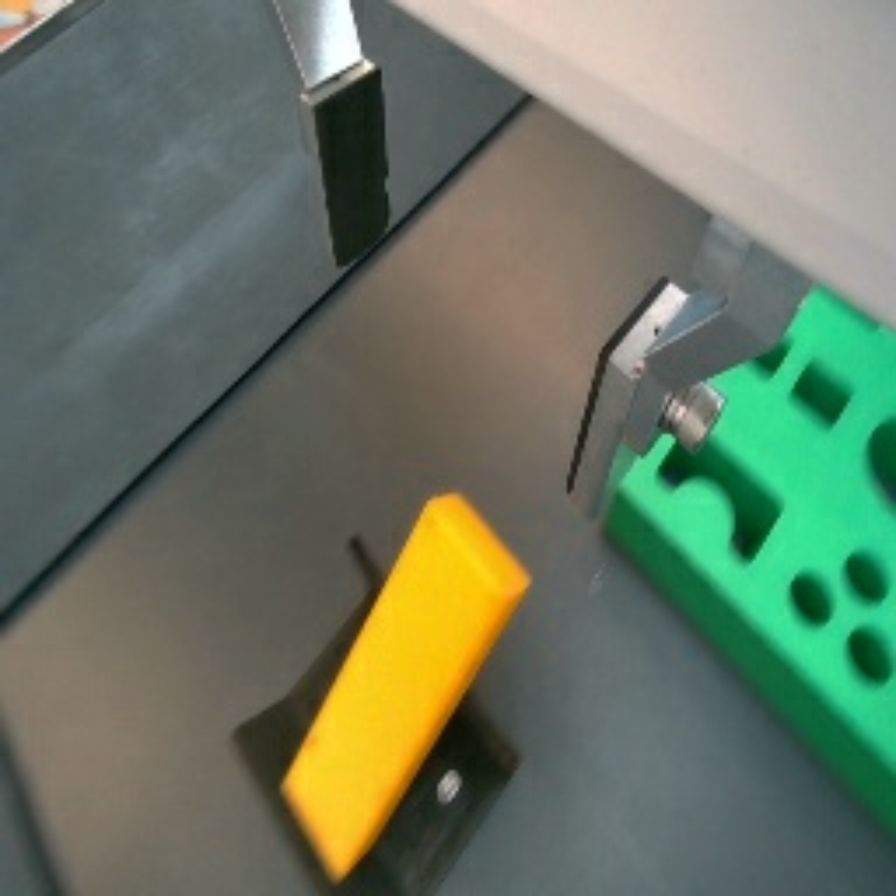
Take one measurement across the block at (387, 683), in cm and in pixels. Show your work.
Physical size ≈ 5.3 cm
Opposite edges: (349, 662), (447, 716)
Size in the image = √((447 - 349)² + (716 - 662)²) = 112 px
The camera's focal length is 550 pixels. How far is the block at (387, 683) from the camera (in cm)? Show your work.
Depth = focal length · physical size / size in the image = 550 · 5.3 / 112 = 26.0 cm
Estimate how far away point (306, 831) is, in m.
0.285
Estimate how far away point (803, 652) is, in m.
0.279
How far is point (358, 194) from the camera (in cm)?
15.3
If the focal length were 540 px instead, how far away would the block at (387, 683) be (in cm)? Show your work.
Depth = focal length · physical size / size in the image = 540 · 5.3 / 112 = 25.6 cm
